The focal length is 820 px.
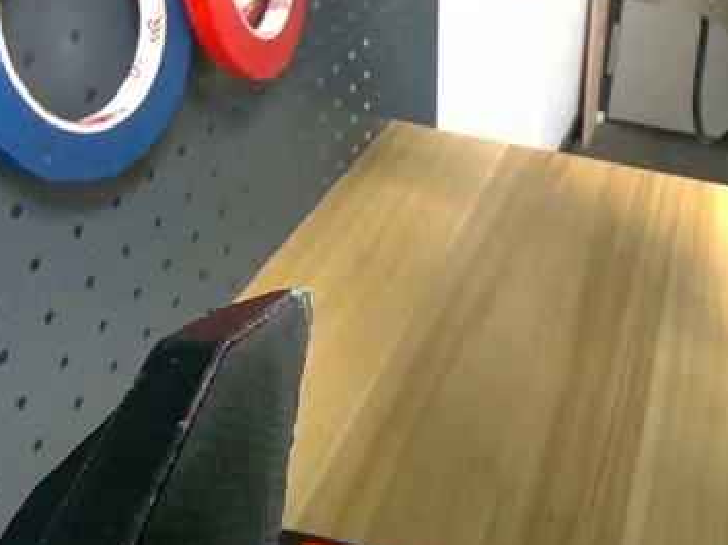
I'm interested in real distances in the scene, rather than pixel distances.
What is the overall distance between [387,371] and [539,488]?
4.04 inches

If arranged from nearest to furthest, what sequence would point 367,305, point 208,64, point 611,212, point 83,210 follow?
point 83,210, point 208,64, point 367,305, point 611,212

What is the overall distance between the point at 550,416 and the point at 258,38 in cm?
22.9

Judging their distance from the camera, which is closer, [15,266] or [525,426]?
[15,266]

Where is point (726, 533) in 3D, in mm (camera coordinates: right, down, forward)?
(160, 116, 343)

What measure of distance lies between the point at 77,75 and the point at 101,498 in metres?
0.267

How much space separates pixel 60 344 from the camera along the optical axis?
0.340 meters

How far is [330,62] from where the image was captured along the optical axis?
0.521 m

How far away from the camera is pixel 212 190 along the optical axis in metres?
0.421

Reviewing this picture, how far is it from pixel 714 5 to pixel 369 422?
0.253m

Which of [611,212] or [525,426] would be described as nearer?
[525,426]

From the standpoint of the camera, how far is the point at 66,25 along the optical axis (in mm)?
293

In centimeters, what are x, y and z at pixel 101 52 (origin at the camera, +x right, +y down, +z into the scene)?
(-9.6, -8.2, 31.2)

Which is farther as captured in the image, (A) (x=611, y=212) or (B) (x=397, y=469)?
(A) (x=611, y=212)

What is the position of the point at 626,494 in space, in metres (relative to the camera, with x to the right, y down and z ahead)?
(0.120, 0.103, 0.363)

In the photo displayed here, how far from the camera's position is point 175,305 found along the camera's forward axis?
1.353 feet

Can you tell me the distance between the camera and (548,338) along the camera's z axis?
0.447 m

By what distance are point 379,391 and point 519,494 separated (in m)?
0.091

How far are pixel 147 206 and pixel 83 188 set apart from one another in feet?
0.144

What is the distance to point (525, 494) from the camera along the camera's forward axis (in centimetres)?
36.5

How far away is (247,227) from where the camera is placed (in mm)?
469

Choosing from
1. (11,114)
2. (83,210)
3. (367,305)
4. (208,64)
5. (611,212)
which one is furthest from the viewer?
(611,212)

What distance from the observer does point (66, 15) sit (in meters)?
0.292
